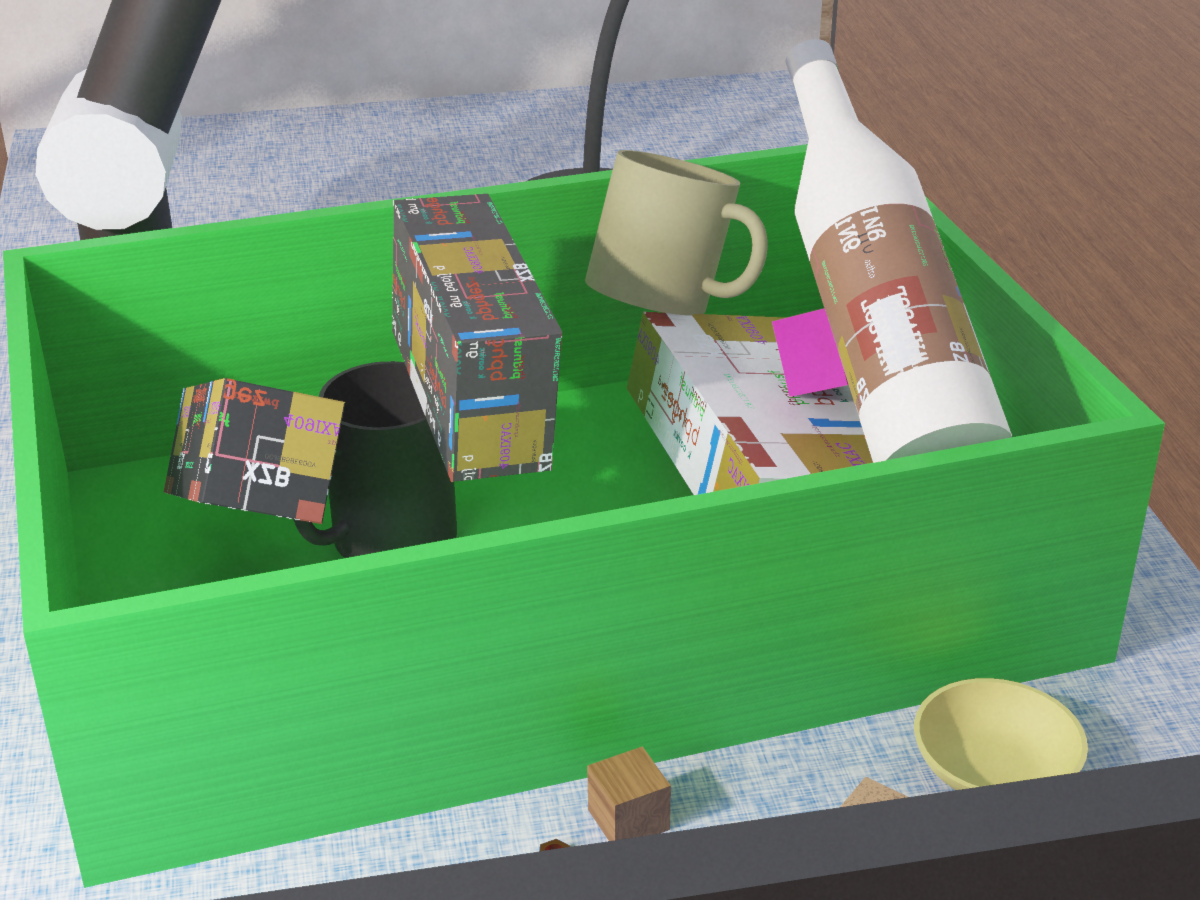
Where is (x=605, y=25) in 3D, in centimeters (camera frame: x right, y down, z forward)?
(0.4, -34.5, 143.4)

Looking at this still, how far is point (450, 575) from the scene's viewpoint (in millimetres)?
870

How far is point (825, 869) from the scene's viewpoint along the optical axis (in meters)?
0.404

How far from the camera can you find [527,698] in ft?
3.048

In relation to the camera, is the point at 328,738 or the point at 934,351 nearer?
the point at 328,738

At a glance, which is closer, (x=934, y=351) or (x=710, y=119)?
(x=934, y=351)

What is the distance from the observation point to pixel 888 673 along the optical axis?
100.1cm

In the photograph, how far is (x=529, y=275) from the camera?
1035mm

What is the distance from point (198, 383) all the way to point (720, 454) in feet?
1.279

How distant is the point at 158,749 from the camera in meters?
0.874

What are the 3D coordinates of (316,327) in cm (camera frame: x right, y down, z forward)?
(-19.5, -8.4, 121.5)

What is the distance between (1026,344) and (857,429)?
115 millimetres

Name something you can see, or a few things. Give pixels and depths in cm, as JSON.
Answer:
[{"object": "box", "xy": [474, 337], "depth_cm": 97.3}]

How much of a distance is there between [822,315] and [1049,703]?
0.857ft

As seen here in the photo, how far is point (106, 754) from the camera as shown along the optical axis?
0.866 m

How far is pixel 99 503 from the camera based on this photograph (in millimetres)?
1187

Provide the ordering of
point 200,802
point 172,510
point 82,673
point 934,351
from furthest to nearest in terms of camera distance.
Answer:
point 172,510
point 934,351
point 200,802
point 82,673

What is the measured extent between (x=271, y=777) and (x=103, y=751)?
3.45 inches
